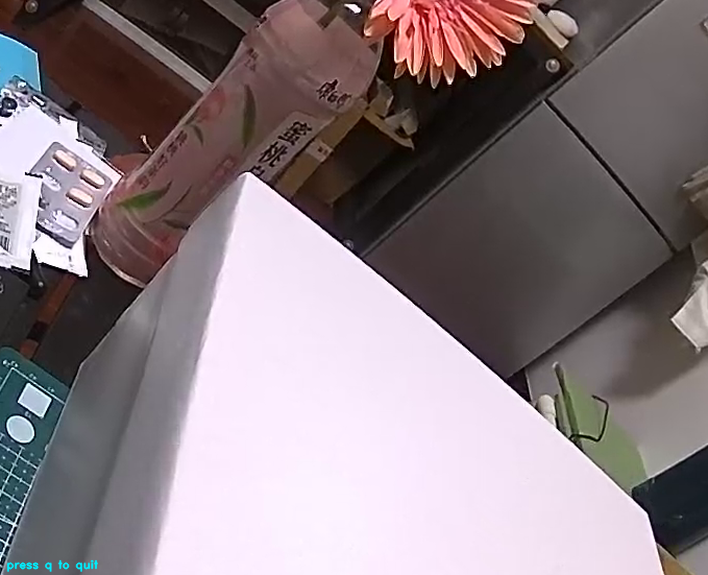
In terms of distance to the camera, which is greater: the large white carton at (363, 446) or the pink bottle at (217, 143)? the pink bottle
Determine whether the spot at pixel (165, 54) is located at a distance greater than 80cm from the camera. yes
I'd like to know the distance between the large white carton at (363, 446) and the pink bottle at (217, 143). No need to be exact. 20cm
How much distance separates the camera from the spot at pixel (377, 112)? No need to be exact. 180cm
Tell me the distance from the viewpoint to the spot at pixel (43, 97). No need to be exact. 45cm
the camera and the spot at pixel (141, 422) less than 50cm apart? yes
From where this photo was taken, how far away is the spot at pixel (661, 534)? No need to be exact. 124cm
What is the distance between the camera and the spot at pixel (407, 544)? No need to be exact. 21cm
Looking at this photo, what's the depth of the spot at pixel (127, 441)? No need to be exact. 21cm
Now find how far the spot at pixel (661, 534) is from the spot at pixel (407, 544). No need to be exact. 120cm
